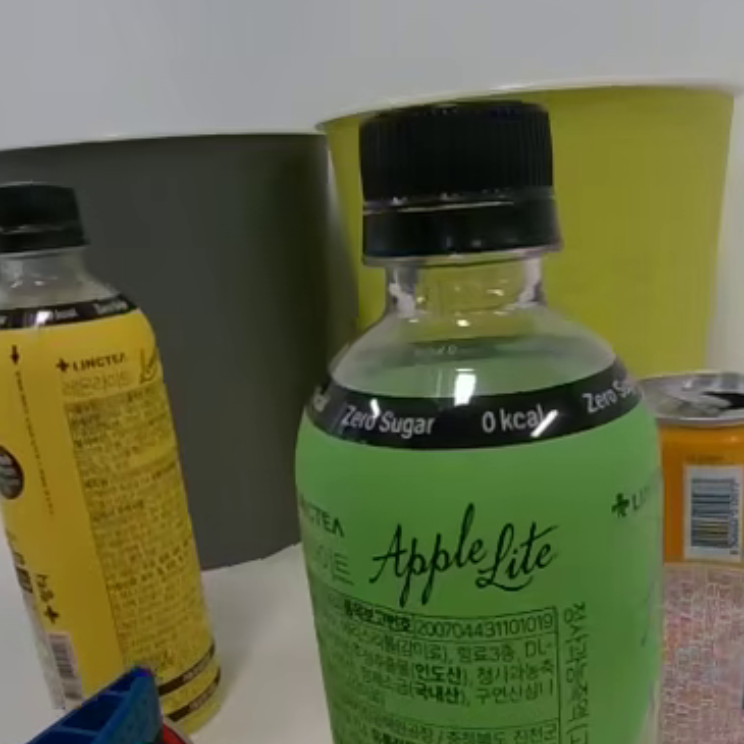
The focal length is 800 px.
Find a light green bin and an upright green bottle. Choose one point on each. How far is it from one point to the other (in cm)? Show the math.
Light green bin: pixel (651, 227), depth ≈ 33.6 cm
Upright green bottle: pixel (480, 714), depth ≈ 12.1 cm
Offset in the image plane ≈ 15.6 cm
Depth offset = 33.6 - 12.1 = 21.5 cm
Total distance = √(offset in the image plane² + depth offset²) = √(15.6² + 21.5²) = 26.6 cm
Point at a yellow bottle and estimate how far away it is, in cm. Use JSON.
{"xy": [88, 469], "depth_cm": 26.5}
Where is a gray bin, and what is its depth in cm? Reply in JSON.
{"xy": [213, 329], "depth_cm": 40.2}
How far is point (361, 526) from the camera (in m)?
0.116
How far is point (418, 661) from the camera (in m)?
0.120
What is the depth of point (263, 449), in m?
0.441
